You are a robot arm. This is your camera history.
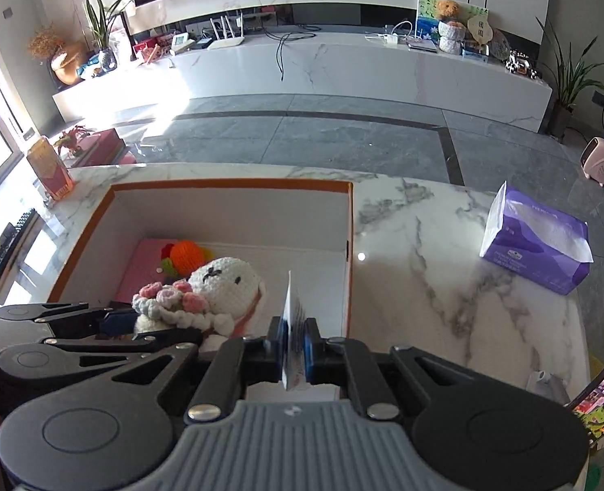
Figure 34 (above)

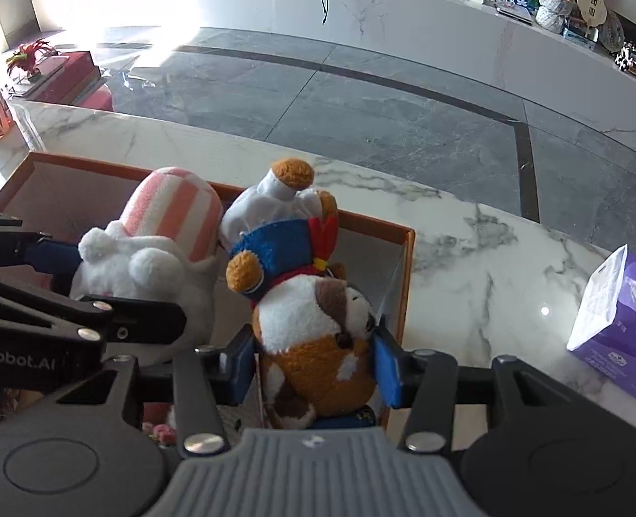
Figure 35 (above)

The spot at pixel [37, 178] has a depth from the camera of 10 inches.
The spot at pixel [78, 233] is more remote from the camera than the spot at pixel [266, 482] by 10 inches.
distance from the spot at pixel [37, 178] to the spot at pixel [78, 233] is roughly 3 inches
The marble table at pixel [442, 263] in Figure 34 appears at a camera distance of 16 inches.
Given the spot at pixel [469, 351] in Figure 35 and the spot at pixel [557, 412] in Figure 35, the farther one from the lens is the spot at pixel [469, 351] in Figure 35.
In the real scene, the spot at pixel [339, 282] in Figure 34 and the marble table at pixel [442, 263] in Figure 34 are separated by 6 inches, point to point.
